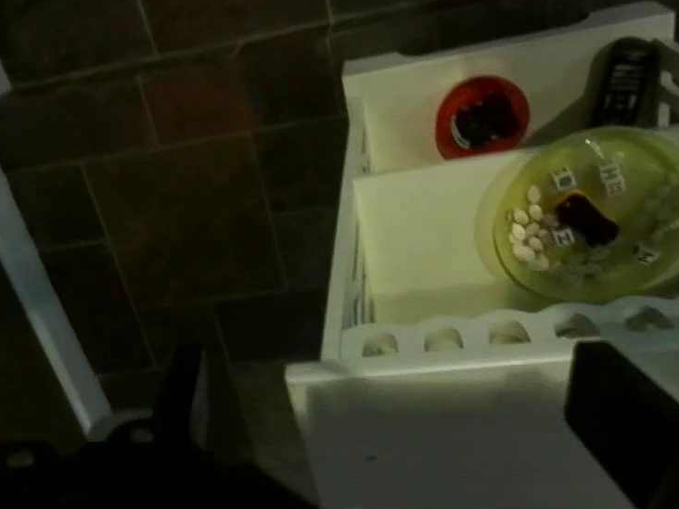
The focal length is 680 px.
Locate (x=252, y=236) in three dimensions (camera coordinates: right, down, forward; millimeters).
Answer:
(-159, -32, 1228)

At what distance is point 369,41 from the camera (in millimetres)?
1034

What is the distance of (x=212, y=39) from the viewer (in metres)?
1.147

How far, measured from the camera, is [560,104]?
0.946 m

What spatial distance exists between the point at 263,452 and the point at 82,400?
16.33 inches

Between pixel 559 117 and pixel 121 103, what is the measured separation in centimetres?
69.0

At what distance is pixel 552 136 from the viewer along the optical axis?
0.972 metres

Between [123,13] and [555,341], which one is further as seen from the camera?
[123,13]

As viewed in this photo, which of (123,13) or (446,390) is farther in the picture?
(123,13)

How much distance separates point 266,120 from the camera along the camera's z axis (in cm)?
112.1

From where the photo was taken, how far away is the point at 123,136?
45.71 inches

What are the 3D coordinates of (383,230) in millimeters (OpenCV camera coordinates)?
(45, -25, 723)

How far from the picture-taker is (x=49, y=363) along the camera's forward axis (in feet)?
4.311

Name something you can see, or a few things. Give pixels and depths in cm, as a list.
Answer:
- shallow round yellow-green plate (649, 152): 64.1 cm
- shelf (454, 450): 41.3 cm
- small round red bowl (485, 83): 91.8 cm

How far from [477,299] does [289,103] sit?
1.672 feet

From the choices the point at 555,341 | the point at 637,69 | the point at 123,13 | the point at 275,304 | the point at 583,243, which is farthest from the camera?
the point at 275,304

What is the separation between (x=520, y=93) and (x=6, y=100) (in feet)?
2.824

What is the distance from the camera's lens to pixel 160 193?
1206 millimetres
